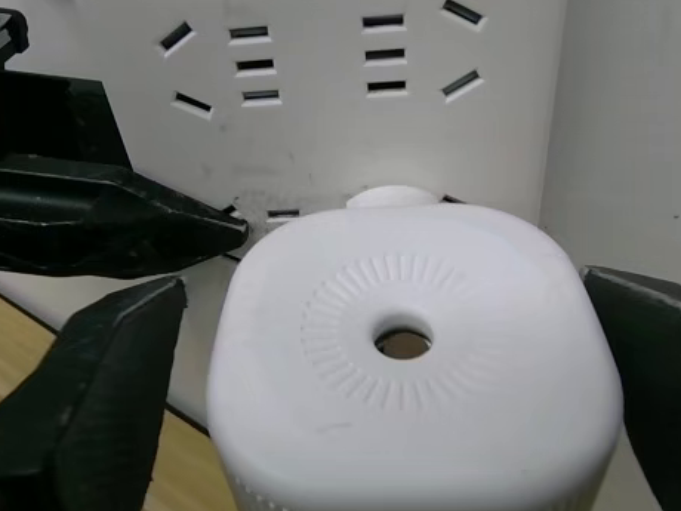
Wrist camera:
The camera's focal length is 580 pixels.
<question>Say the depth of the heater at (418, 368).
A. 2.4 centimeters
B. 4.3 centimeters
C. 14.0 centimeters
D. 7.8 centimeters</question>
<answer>D.</answer>
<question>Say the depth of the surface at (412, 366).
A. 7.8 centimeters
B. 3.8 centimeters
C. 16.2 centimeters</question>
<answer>A.</answer>
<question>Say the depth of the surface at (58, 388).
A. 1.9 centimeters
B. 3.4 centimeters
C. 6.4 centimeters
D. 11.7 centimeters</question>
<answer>C.</answer>
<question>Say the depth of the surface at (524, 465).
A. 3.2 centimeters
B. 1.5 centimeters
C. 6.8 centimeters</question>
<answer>C.</answer>
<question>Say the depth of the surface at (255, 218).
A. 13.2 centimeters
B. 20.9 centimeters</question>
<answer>A.</answer>
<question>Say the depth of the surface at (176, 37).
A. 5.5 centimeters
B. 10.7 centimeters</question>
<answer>B.</answer>
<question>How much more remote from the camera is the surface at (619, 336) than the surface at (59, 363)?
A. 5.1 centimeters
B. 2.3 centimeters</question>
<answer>B.</answer>
